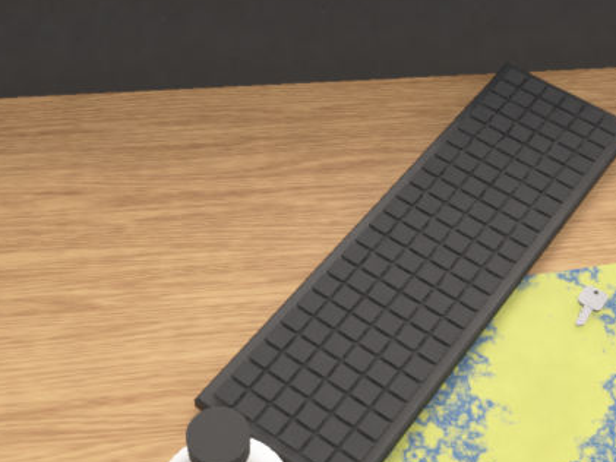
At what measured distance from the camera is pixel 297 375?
0.748 m

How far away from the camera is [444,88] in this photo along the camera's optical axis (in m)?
0.952

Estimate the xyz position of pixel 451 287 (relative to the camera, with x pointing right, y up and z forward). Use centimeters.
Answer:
(10.8, -4.2, 79.4)

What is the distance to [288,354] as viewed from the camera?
0.755 meters

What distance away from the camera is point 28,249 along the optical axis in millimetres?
830

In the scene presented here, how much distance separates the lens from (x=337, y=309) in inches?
30.70

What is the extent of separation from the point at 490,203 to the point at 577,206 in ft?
0.245

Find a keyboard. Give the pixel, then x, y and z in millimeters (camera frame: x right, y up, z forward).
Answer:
(417, 282), at (83, -39, 796)

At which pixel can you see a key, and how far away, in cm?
[590, 303], 80.2 cm

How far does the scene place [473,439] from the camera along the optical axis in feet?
2.401

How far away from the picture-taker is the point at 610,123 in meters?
0.905

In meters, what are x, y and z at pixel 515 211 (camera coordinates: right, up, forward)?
(0.166, 0.016, 0.842)

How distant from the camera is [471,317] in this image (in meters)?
0.777
